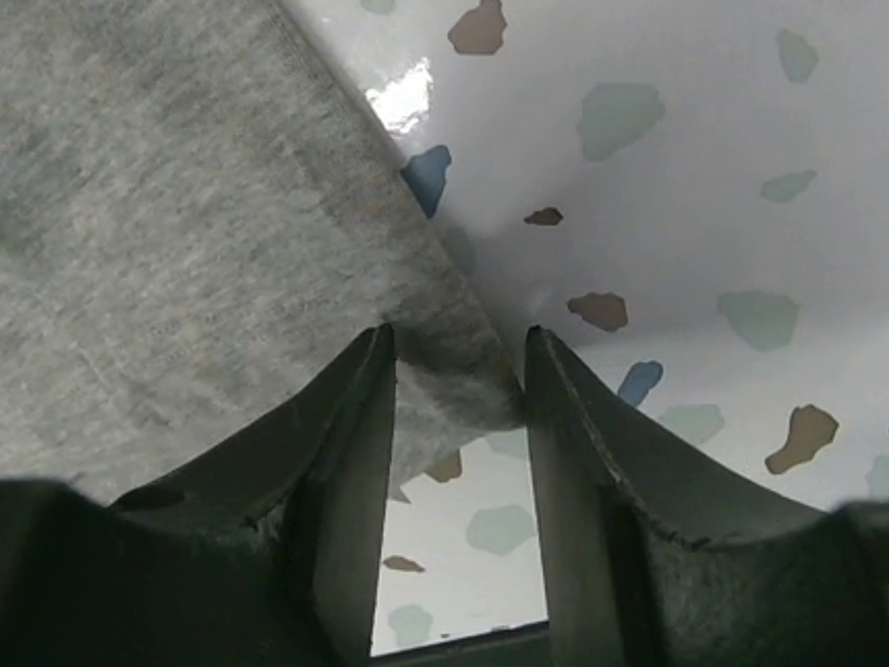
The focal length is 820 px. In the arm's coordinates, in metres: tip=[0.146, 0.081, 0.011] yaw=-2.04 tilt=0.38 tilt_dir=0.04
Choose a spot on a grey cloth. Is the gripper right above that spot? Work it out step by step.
Grey cloth: at (98, 216)
Going straight down, the gripper lands at: (463, 334)
Offset right in the image ≈ -0.070 m
Offset up in the image ≈ 0.018 m
Image right, in the arm's axes = (cos(yaw), sin(yaw)) = (cos(-2.04), sin(-2.04)) = (-0.452, -0.892)
Image up, in the arm's axes = (-sin(yaw), cos(yaw)) = (0.892, -0.452)
Move = offset right · image right + offset up · image up = -0.070 · (-0.452, -0.892) + 0.018 · (0.892, -0.452) = (0.048, 0.054) m
Goal = tip + move = (0.146, 0.081) + (0.048, 0.054) = (0.194, 0.135) m
Distance to move = √(0.048² + 0.054²) = 0.072 m
Lined up (within 0.02 m)? 0.072 ≥ 0.02, so no
